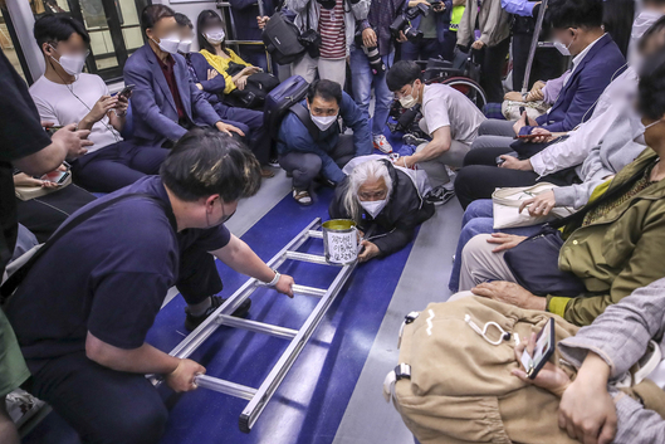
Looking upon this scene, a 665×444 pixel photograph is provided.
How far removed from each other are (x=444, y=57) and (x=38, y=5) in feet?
16.9

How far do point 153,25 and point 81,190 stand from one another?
4.93 ft

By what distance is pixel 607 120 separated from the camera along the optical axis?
227 centimetres

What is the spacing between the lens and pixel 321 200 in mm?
3935

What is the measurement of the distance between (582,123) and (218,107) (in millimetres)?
3536

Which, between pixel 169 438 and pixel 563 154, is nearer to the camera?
pixel 169 438

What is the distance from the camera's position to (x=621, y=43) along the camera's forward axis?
3.29m

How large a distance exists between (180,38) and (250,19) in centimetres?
227

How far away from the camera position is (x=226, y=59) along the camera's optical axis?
5.01 m

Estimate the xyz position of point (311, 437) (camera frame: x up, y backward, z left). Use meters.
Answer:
(-0.94, -1.83, 0.09)

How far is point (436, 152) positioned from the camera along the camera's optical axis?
130 inches

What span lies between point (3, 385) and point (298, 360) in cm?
126

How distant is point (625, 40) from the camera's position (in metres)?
3.22

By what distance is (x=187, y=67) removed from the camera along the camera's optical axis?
4.13 m

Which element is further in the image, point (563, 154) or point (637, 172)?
point (563, 154)

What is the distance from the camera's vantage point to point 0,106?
1.19 m

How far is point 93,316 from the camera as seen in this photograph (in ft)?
4.45

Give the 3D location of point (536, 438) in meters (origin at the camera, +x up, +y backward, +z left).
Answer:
(-0.59, -1.14, -0.56)

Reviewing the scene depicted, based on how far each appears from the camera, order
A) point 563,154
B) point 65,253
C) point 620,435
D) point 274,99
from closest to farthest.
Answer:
1. point 620,435
2. point 65,253
3. point 563,154
4. point 274,99

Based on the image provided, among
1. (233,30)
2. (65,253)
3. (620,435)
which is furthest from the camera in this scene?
(233,30)

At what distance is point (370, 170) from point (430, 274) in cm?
83

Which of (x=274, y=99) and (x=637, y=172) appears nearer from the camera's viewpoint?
(x=637, y=172)

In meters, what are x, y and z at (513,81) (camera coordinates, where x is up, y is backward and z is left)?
(1.80, -5.16, -2.31)
